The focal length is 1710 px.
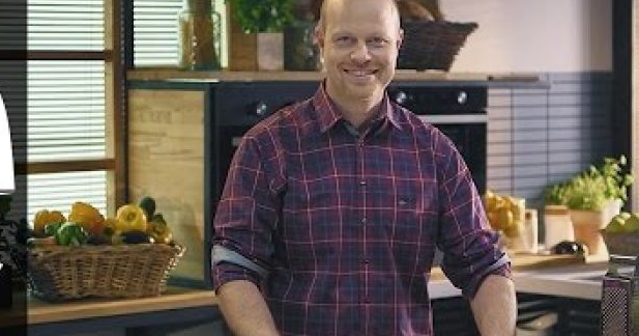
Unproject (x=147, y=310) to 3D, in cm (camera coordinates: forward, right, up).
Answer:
(504, -51, -42)

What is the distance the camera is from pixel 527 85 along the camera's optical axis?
6.12 m

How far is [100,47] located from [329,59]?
2.07 metres

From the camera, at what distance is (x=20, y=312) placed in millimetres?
4800

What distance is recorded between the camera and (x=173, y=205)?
5381 millimetres

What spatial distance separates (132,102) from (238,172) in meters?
1.97

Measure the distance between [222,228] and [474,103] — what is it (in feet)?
8.42

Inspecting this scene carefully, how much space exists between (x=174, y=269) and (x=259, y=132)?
1.89 meters

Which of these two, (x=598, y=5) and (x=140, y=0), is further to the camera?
(x=598, y=5)

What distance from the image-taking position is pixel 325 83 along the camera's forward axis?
364cm

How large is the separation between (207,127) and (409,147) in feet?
5.33

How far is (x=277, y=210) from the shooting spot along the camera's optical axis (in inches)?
141

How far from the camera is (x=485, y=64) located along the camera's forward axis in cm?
653

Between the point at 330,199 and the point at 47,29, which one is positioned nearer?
the point at 330,199

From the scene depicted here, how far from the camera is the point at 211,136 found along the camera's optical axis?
5.20 metres

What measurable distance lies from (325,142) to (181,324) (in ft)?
5.92

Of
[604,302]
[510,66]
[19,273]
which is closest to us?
[604,302]

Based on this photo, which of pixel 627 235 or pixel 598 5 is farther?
pixel 598 5

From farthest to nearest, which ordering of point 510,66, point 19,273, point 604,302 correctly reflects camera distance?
point 510,66 → point 19,273 → point 604,302

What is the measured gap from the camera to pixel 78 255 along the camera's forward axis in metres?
4.92

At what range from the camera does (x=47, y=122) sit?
5.31 m

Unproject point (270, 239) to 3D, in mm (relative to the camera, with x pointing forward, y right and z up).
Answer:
(3566, -102, -148)

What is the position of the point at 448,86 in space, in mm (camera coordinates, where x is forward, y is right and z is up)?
(5839, 442, 278)
